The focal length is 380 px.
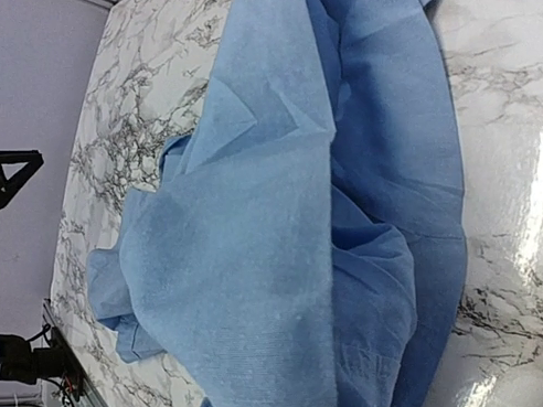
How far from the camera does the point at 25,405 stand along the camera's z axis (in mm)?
742

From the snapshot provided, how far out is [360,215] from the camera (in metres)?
0.22

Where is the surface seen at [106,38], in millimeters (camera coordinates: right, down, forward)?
(-343, -351, 698)

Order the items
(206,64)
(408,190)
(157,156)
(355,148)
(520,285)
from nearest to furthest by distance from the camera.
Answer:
(520,285) < (408,190) < (355,148) < (206,64) < (157,156)

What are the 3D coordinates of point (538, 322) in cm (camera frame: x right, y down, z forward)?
(14.3, 6.2, 16.2)

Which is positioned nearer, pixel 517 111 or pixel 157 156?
pixel 517 111

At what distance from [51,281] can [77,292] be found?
0.27m

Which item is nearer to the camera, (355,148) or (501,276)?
(501,276)

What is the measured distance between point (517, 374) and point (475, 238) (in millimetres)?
81

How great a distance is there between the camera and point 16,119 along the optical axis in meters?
0.68

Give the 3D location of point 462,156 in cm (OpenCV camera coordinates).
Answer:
(11.4, -2.8, 20.6)

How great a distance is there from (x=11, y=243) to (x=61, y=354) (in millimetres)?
288

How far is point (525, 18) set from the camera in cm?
18.0

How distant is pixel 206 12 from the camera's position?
1.397 ft

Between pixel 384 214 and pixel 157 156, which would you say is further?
pixel 157 156

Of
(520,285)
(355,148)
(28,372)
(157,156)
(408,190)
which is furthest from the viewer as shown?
(28,372)

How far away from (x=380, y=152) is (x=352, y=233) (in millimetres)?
57

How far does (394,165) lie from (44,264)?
838mm

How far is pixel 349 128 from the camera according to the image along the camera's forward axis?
9.74 inches

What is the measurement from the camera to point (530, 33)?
0.584 feet

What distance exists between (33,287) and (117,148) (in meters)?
0.49

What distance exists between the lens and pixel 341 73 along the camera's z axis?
259mm

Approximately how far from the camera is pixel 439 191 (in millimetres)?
209
